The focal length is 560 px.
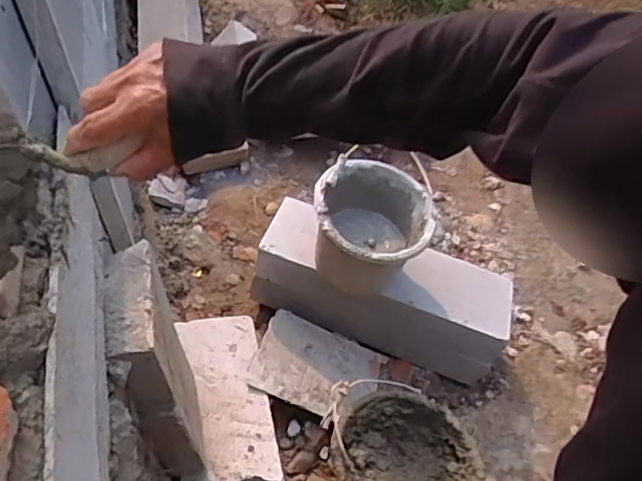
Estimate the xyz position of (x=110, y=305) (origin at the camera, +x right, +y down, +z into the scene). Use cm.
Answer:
(-28.2, 8.7, 75.7)

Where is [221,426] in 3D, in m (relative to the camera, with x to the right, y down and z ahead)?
(-0.201, 0.375, 1.138)

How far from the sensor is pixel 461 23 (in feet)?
1.189

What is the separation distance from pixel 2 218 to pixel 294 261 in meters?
0.872

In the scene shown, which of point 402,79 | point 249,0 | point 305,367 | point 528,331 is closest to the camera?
point 402,79

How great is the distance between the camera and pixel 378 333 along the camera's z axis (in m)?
1.327

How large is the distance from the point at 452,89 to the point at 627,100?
4.05 inches

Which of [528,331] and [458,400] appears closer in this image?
[458,400]

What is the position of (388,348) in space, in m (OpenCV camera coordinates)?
(0.162, 0.258, 1.352)

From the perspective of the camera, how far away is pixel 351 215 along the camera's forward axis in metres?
1.304

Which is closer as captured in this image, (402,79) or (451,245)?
(402,79)

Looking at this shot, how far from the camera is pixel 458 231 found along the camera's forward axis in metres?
1.667

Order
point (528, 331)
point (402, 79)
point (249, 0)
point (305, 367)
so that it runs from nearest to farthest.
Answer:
point (402, 79), point (305, 367), point (528, 331), point (249, 0)

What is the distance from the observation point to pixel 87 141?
1.320 feet

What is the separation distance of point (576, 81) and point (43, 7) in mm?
593

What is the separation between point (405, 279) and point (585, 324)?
2.064 ft

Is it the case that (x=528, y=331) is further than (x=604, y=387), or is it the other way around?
(x=528, y=331)

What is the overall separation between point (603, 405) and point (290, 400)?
0.911m

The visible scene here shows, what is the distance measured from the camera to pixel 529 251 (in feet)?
5.376

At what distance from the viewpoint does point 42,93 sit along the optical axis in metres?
0.697

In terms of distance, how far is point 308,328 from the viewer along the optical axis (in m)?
1.322

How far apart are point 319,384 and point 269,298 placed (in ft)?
0.796

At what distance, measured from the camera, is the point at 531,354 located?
1460 mm
